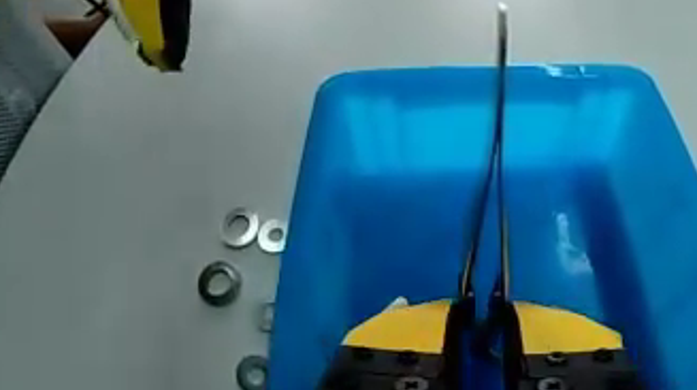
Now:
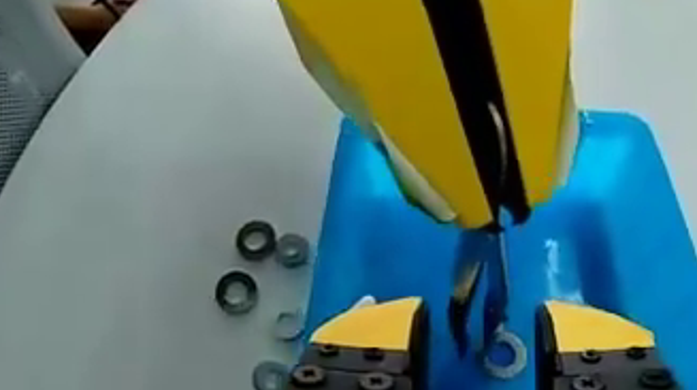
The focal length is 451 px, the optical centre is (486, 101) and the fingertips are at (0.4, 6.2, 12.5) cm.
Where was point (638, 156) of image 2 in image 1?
[643, 112]
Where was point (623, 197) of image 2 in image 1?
[630, 157]
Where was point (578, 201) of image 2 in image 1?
[582, 165]
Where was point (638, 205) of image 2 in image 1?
[647, 164]
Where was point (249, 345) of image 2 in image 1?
[233, 338]
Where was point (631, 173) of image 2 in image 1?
[638, 131]
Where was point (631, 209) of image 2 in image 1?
[641, 170]
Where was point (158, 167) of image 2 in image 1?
[143, 161]
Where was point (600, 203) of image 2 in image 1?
[606, 167]
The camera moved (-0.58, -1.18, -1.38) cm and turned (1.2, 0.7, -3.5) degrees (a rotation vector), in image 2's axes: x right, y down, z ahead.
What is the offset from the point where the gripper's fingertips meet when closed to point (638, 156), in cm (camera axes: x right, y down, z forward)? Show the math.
Match in image 1: (643, 112)
Lens distortion: too large to triangulate
Depth: about 17.6 cm
Right of the camera: about 6.2 cm
Down from the camera: about 2.3 cm
From the fingertips = (right, down, depth) - fingertips = (6.2, 2.3, 17.6) - (0.4, 6.2, 12.5) = (5.8, -3.9, 5.1) cm
Would closing now pinch that exact spot? no
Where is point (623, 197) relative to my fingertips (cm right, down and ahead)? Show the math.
Match in image 1: (630, 157)
Lens distortion: too large to triangulate
Depth: about 18.2 cm
Right of the camera: about 5.8 cm
Down from the camera: about 4.1 cm
From the fingertips = (right, down, depth) - fingertips = (5.8, 4.1, 18.2) - (0.4, 6.2, 12.5) = (5.4, -2.1, 5.7) cm
Would closing now pinch that exact spot? no
